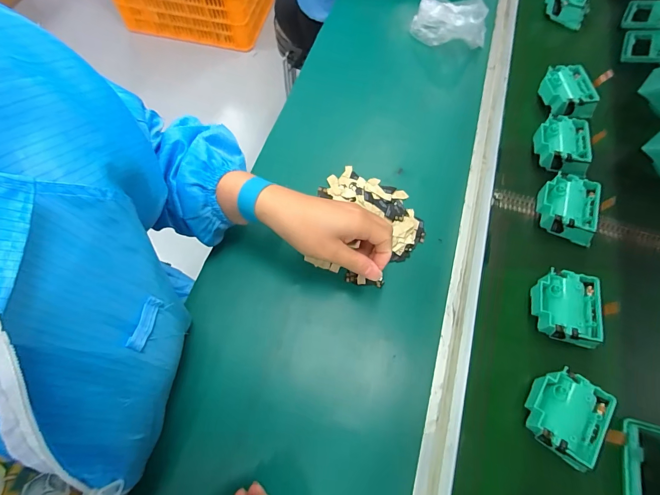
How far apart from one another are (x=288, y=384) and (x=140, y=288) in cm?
31.0

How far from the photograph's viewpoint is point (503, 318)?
0.41 m

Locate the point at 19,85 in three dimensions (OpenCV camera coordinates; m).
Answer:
(-0.171, -0.090, 0.185)

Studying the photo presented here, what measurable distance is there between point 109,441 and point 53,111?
21.9cm

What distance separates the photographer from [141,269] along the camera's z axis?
252mm

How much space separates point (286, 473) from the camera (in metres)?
0.41

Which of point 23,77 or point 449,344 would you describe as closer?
point 23,77

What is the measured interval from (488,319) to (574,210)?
0.18m

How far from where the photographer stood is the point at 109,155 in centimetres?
22.8

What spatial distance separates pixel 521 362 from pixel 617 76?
1.863 ft

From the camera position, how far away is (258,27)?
163.3cm

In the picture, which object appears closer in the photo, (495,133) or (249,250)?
(249,250)

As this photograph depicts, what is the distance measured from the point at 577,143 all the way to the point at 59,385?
0.63 m

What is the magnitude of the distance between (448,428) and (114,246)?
355 mm

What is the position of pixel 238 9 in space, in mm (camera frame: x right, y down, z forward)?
(-395, -1024, 1446)

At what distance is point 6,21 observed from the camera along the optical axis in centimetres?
19.8

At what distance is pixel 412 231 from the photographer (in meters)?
0.44

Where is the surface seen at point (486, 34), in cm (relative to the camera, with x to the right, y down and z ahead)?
(28.0, -38.0, 60.0)

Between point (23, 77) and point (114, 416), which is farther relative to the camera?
point (114, 416)

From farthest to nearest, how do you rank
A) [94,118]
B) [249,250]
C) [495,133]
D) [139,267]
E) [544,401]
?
[495,133], [249,250], [544,401], [139,267], [94,118]

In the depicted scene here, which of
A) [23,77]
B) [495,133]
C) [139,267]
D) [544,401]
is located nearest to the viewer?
[23,77]

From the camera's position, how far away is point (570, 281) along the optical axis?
1.270 ft

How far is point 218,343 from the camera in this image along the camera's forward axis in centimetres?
49.8
